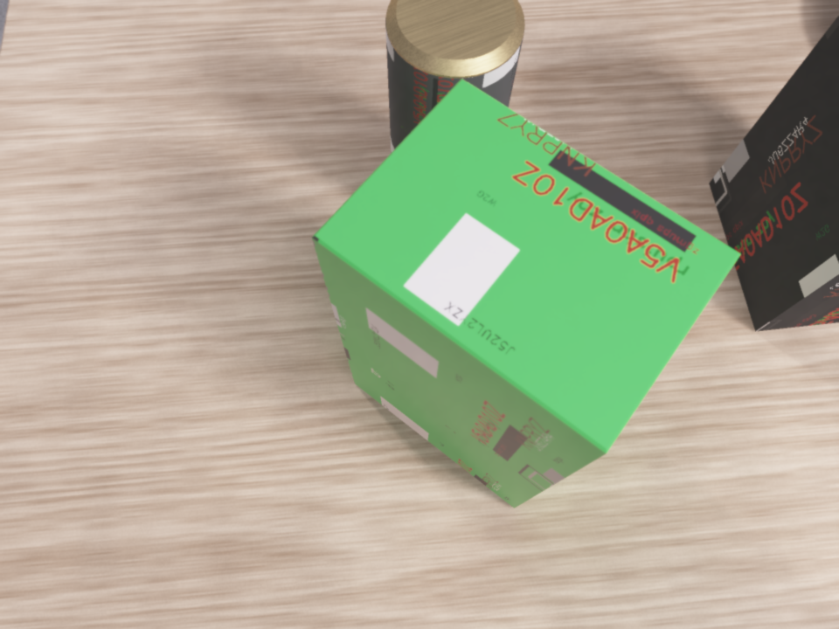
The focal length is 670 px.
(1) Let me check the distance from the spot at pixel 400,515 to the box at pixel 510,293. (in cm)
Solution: 17 cm.
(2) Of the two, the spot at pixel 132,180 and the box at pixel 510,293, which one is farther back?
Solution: The spot at pixel 132,180.
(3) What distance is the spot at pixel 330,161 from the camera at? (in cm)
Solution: 38 cm.
